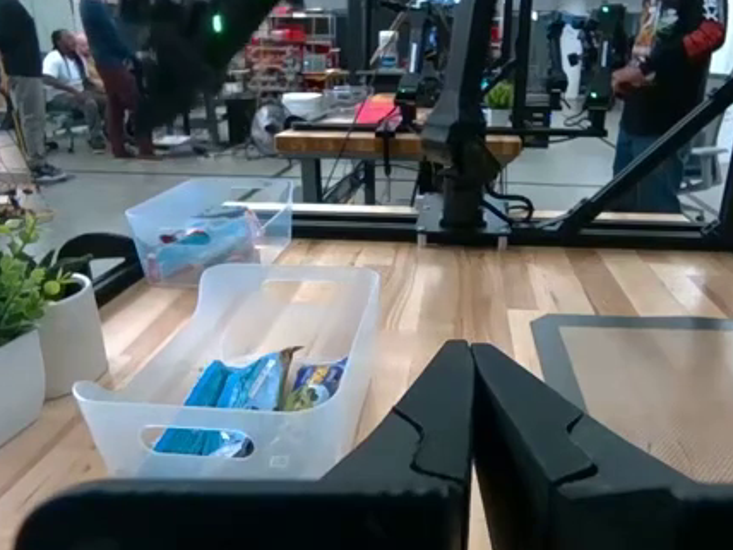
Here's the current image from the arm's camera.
how much farther is the point at (360,139) compared to the point at (353,211)
=> 86.6 cm
Which is nearer in depth, the point at (393,216) or the point at (651,422)?
=> The point at (651,422)
camera to the point at (139,386) distance pls
=> 35.5 cm
What's nearer the camera in this picture, the point at (240,23) or the point at (511,211)?
=> The point at (240,23)
